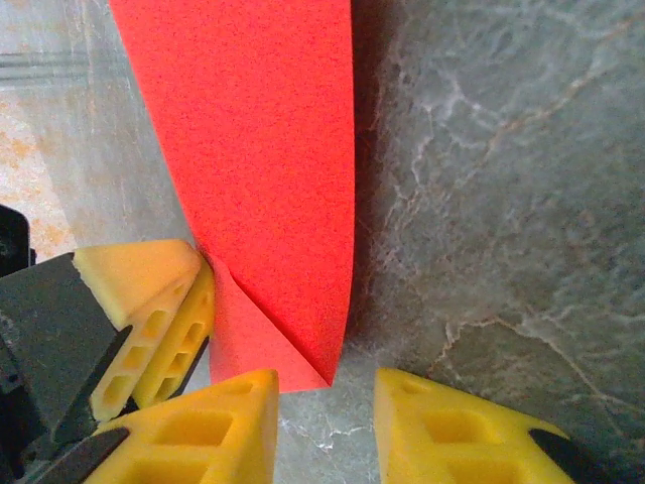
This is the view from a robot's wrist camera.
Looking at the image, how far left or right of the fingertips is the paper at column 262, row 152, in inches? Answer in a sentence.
Compared with the fingertips, the paper at column 262, row 152 sits off to the side by 0.6 in left.
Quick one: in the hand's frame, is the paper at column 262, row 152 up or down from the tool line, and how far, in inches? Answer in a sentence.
The up/down offset of the paper at column 262, row 152 from the tool axis, in the end effector's frame, is 1.9 in up.
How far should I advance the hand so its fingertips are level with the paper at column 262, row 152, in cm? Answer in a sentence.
Along the tool axis, the paper at column 262, row 152 sits beyond the tool tip by 2.9 cm.
